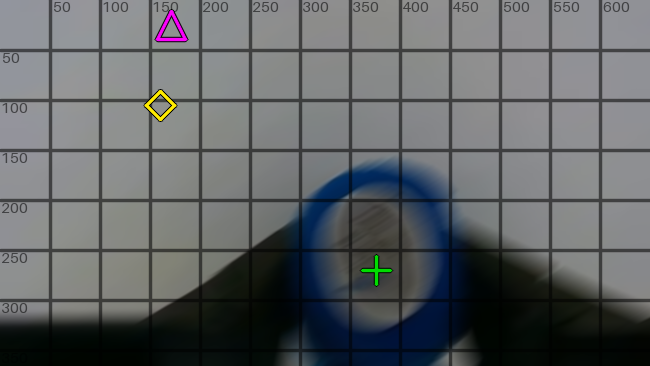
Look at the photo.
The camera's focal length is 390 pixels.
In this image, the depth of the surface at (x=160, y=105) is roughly 5.4 in.
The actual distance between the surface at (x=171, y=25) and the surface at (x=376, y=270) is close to 4.3 in.
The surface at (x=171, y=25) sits 5.3 in from the camera.
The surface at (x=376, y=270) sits 4.7 in from the camera.
